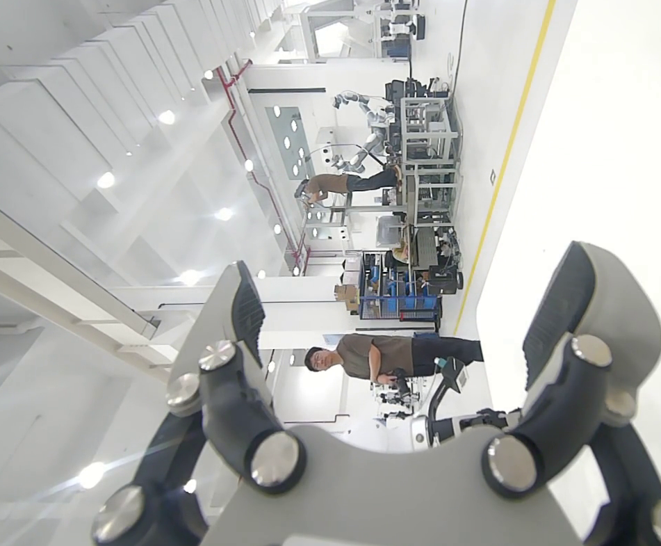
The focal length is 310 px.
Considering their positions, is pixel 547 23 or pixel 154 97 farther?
pixel 154 97

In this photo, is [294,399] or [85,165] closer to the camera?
[85,165]

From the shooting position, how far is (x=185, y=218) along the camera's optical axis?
191.82 inches

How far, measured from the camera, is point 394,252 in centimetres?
474.1

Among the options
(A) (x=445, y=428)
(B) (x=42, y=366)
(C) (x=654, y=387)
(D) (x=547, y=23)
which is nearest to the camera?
(C) (x=654, y=387)

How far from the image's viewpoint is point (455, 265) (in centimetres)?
424.9

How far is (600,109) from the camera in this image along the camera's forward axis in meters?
0.304

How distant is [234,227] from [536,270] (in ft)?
18.815

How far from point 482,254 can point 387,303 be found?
2.571 meters

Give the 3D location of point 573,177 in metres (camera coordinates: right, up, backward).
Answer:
(0.346, 0.135, -0.366)

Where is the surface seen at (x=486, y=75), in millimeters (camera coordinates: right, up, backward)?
(1510, 1937, -2590)

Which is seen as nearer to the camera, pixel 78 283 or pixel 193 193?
pixel 78 283

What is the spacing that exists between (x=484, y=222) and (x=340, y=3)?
5.092 metres

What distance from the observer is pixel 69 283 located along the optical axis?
328.7 cm

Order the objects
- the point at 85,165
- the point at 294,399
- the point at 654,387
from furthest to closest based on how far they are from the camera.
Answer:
1. the point at 294,399
2. the point at 85,165
3. the point at 654,387

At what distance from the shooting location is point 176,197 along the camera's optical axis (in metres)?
4.678

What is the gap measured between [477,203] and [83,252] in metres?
4.060

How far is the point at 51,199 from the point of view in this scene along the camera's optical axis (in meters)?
2.751

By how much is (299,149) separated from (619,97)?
6497 millimetres

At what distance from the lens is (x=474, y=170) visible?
124.88 inches

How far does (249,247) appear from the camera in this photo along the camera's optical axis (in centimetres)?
629.5

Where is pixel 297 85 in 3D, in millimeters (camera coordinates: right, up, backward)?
(-577, 3505, -5677)

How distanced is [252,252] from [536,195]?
621.9 cm
